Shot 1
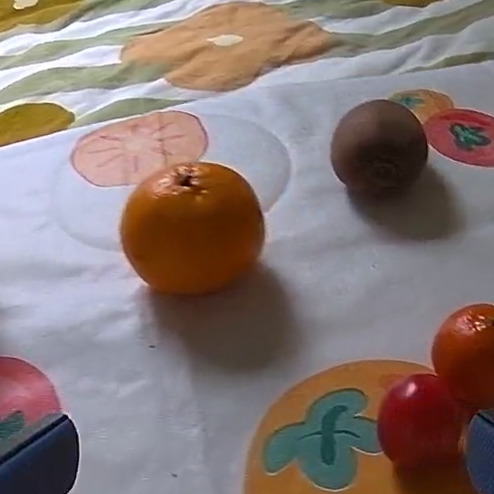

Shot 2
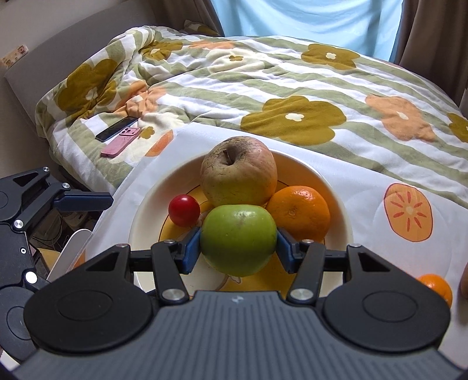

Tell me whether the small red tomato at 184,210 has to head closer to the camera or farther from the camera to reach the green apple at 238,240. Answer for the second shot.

Closer

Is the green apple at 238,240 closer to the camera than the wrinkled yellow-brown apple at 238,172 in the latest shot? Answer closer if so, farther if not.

Closer

